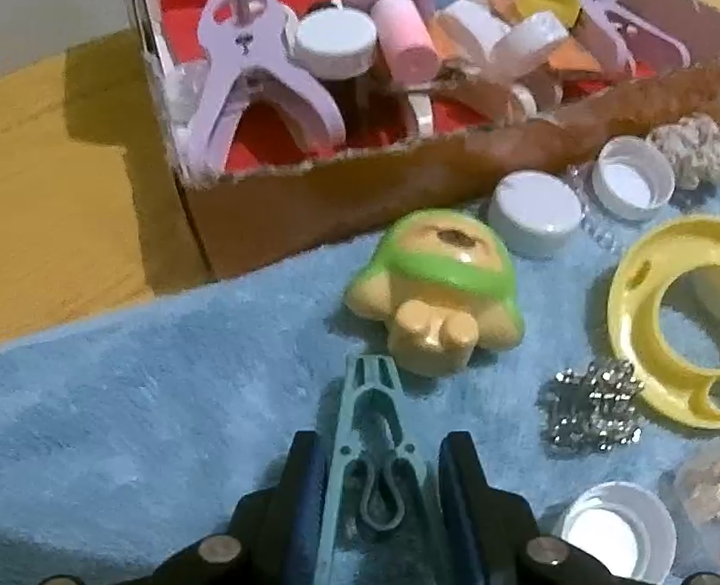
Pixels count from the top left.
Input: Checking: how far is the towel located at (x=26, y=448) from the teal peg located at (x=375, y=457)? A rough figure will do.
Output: The 3D distance between the towel located at (x=26, y=448) and the teal peg located at (x=375, y=457) comes to 11 centimeters.
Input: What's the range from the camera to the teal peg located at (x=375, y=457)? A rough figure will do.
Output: In camera coordinates, the teal peg located at (x=375, y=457) has a depth of 13 centimeters.
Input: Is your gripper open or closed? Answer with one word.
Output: Open
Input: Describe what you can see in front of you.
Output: A blue cloth is spread over a yellow surface, with a teal clothes peg between the gripper's fingers and a small green and tan toy figure just beyond it. To the right are white caps, a yellow ring-shaped object and a shiny silver hair clip-like item. Behind them is a cardboard box with a red interior, holding lilac pegs, white caps and other small items.
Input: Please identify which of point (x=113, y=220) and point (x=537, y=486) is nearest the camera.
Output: Looking at point (x=113, y=220) and point (x=537, y=486), the camera sits closer to point (x=537, y=486).
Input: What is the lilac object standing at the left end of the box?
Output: It is a plastic clothes peg.
